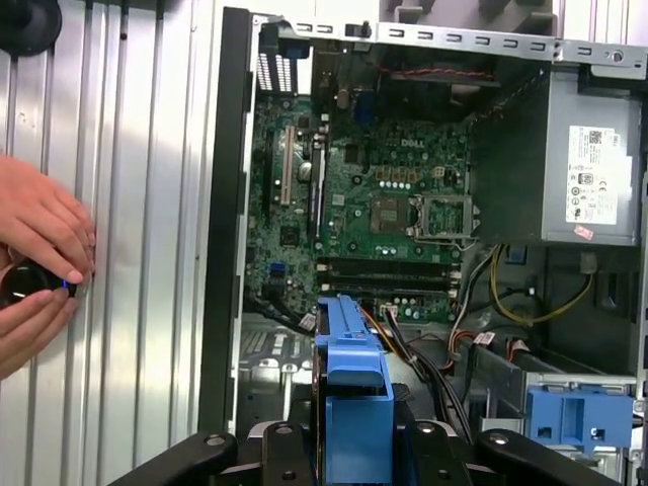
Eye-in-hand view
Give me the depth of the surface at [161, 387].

46 cm

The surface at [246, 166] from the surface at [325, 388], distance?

21 cm

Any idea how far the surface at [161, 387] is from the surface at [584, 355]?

45 cm

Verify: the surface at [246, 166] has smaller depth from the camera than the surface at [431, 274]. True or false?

true

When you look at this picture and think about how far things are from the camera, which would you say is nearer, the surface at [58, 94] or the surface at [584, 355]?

the surface at [584, 355]

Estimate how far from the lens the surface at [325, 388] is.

13 cm

